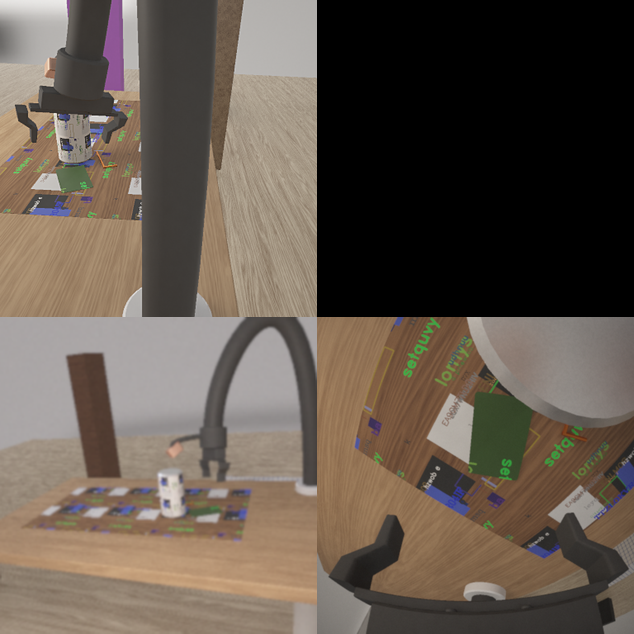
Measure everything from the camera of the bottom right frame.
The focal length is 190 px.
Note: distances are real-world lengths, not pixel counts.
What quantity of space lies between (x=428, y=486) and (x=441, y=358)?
14.7 centimetres

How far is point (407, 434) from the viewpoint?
18.9cm

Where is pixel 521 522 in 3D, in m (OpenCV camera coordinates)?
(0.059, 0.060, 0.227)

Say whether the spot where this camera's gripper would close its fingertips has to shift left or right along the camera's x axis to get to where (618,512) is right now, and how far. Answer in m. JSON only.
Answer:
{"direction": "right", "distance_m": 0.189}

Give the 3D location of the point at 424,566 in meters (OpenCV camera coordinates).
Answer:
(-0.099, 0.183, 0.331)

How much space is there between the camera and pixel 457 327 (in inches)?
4.96

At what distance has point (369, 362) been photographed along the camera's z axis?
0.15 m

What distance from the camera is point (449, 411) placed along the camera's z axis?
17.0 centimetres

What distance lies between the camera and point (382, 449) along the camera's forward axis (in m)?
0.20

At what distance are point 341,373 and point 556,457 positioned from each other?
0.27 metres

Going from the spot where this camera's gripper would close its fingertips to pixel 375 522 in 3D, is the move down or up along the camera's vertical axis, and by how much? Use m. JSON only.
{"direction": "down", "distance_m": 0.050}

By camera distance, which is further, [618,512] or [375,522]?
[375,522]

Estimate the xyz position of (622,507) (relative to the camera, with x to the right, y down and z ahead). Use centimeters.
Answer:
(19.7, 4.2, 19.1)

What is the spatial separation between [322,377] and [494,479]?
263mm

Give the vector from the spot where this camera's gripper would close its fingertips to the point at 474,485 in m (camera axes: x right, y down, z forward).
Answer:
(-0.006, -0.023, 0.093)

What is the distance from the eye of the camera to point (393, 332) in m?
0.13

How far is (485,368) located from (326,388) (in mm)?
210

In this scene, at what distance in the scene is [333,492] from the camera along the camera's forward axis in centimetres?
27.1

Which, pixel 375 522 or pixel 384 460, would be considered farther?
pixel 375 522

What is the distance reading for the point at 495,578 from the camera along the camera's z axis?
31.2 centimetres

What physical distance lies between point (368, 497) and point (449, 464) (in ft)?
0.51

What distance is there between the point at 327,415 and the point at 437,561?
0.30 metres

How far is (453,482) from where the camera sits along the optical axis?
0.21 metres

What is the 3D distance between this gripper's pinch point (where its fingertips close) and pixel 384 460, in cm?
16.1
